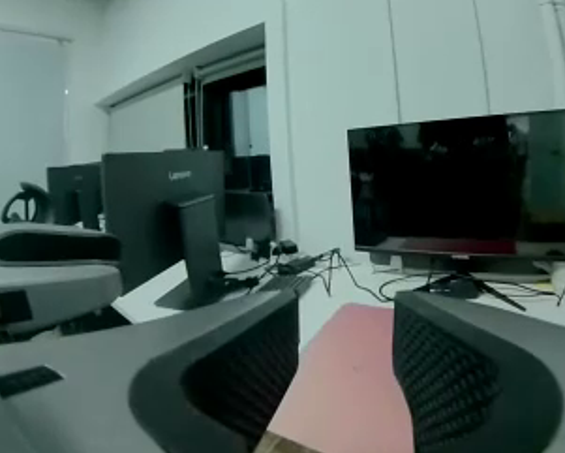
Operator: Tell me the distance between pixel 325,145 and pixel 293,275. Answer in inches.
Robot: 19.4 in
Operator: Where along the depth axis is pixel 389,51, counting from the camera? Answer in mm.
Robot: 804 mm
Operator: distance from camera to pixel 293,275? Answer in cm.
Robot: 96.9 cm
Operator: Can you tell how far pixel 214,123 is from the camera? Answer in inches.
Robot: 69.2 in
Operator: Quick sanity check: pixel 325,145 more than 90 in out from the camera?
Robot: no
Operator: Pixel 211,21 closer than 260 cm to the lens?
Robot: yes
